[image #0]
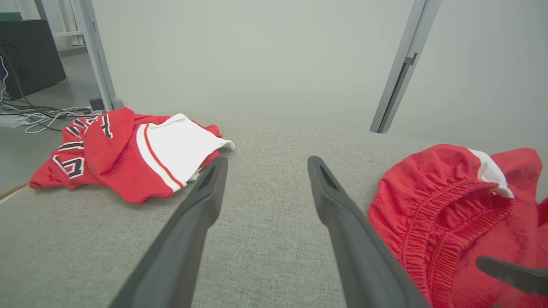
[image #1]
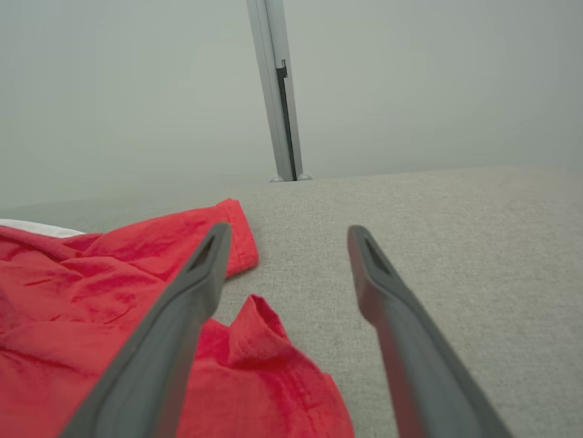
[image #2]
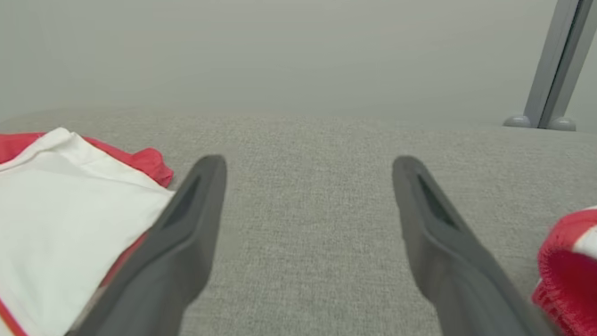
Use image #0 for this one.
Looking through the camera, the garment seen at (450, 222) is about 8.0 in away.
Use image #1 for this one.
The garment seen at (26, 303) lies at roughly 8.8 in from the camera.
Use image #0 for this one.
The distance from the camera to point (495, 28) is 20.4 in.
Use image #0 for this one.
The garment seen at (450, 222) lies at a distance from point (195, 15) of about 29.8 in.
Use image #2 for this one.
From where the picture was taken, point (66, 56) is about 28.0 in away.
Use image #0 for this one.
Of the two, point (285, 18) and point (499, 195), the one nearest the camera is point (499, 195).
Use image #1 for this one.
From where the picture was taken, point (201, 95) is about 25.7 in away.
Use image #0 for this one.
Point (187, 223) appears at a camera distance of 2.8 in.
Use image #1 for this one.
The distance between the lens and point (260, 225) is 12.7 in.
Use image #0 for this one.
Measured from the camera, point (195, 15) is 24.3 in away.
